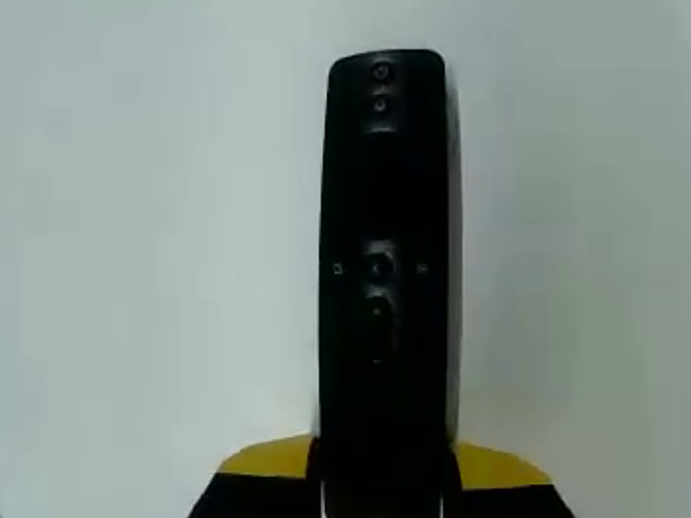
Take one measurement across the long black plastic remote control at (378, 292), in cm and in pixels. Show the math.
Real size ≈ 3.6 cm
Edge pixels: (319, 292), (447, 293)
Size in pixels = sqrt((447 - 319)^2 + (293 - 292)^2) = 128 px
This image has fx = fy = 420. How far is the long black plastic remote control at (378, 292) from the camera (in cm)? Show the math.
Depth = focal length * real size / size in pixels = 420 * 3.6 / 128 = 11.8 cm
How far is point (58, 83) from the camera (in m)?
0.155
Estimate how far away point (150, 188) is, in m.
0.145
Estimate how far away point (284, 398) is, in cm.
13.5
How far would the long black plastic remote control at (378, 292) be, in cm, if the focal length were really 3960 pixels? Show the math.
Depth = focal length * real size / size in pixels = 3960 * 3.6 / 128 = 111.4 cm
